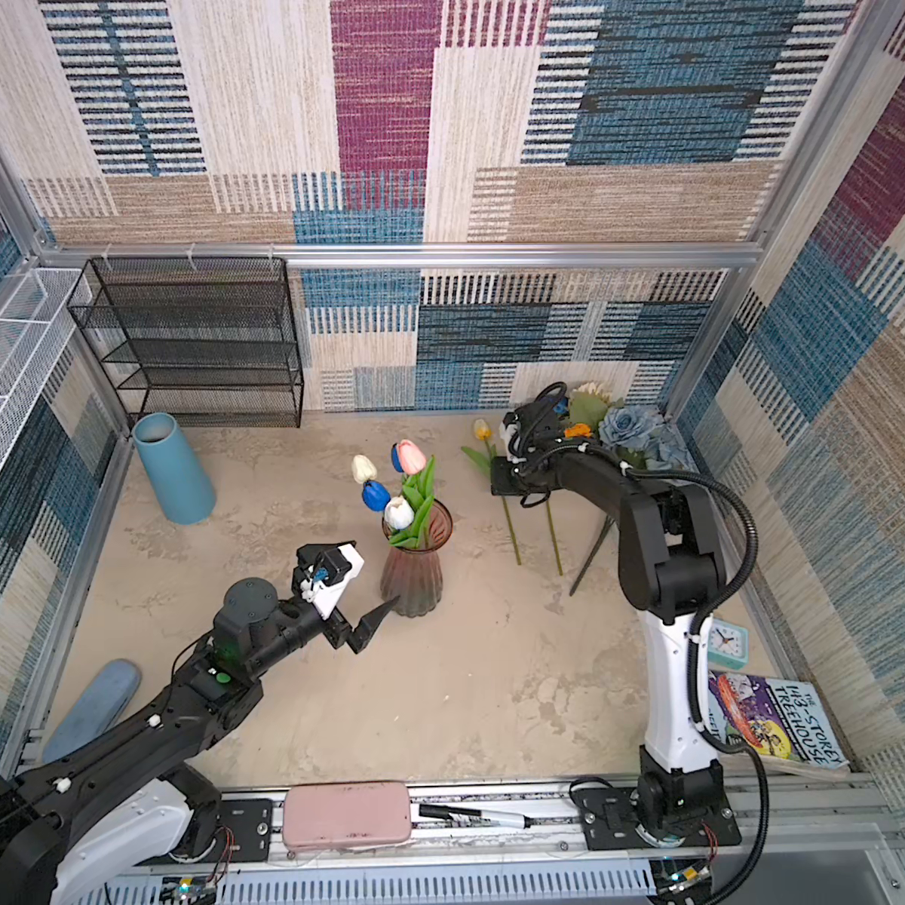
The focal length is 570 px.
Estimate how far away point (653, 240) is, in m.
0.988
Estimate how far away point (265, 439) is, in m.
1.205
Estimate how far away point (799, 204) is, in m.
0.904
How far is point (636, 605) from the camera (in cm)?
64.0
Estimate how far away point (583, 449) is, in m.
0.778
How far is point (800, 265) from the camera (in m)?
0.905
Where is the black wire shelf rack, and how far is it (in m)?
(214, 341), 1.132 m
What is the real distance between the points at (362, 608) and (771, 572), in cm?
75.4
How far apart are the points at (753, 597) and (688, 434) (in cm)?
37.3
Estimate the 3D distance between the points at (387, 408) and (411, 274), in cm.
32.8
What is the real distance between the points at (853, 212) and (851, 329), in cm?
16.3
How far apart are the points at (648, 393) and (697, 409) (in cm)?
10.6
